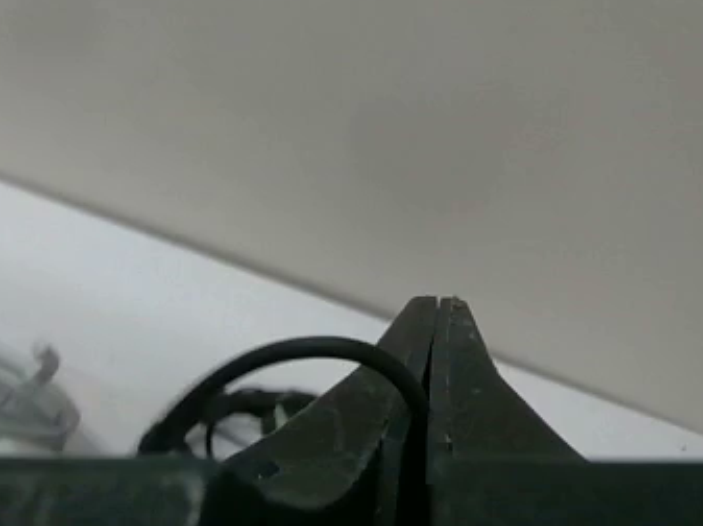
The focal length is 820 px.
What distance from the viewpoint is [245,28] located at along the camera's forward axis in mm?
641

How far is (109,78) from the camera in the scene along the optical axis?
72.6 centimetres

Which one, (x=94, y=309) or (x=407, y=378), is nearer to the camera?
(x=407, y=378)

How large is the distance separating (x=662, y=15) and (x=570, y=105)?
3.80 inches

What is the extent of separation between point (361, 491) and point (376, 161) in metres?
0.627

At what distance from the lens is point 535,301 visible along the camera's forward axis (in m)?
0.731

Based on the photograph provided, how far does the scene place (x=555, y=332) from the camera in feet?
2.455

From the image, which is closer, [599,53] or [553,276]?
[599,53]

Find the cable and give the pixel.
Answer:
(305, 353)

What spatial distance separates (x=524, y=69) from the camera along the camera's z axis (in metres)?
0.579

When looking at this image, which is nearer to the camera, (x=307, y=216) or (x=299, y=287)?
(x=307, y=216)

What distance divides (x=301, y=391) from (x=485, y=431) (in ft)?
1.944

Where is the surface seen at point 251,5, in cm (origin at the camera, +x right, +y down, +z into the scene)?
(-7.5, -19.5, 62.4)

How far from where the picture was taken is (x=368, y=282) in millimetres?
787

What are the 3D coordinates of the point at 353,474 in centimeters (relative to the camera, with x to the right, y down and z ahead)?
(0.0, 1.8, 7.3)

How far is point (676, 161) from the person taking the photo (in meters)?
0.584

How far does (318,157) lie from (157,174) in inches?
6.73

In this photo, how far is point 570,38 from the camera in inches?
21.63
